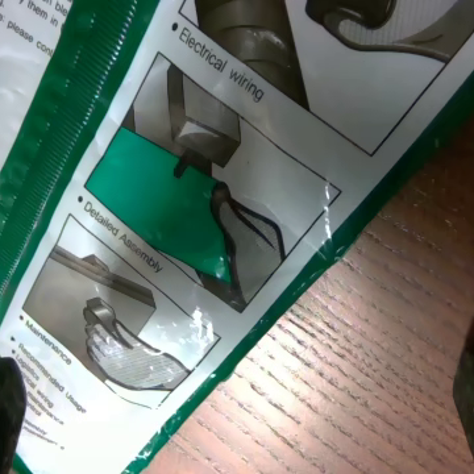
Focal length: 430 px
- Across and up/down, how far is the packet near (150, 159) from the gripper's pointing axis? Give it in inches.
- Aligning the claw with the packet near (150, 159) in the gripper's own frame takes 0.8 in left and 1.7 in up.
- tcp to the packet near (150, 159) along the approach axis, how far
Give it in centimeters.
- 3.1 cm along the approach axis.
